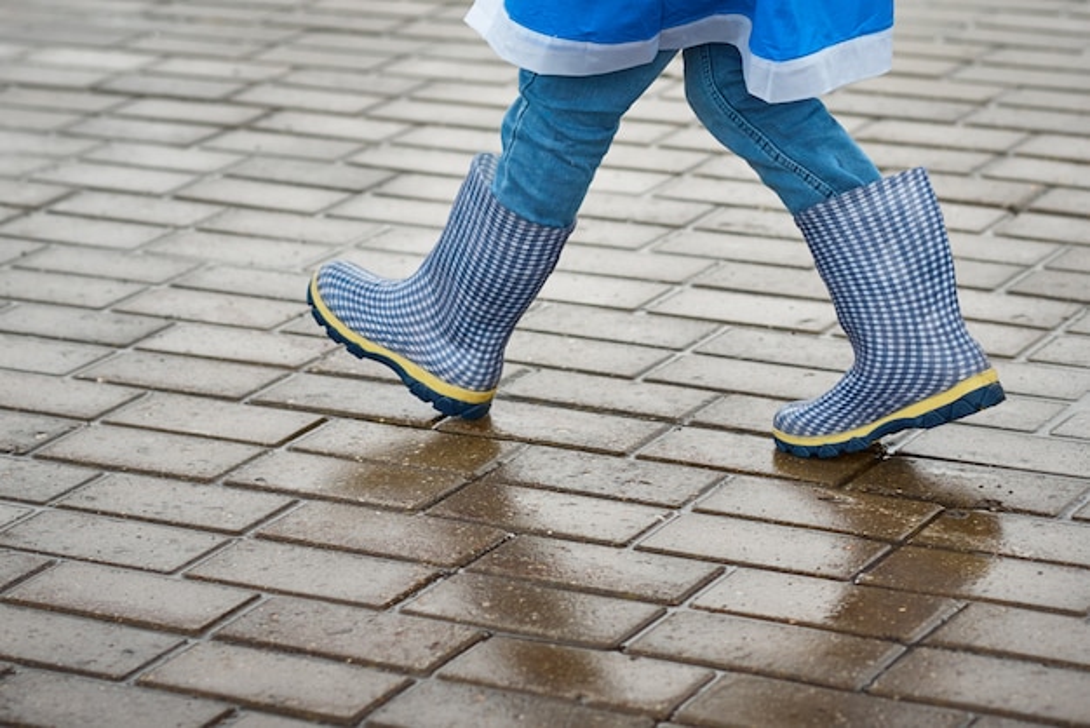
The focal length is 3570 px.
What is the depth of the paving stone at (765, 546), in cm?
513.8
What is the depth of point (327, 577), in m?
5.014
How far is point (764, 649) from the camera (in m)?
4.602
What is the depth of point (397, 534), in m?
5.229
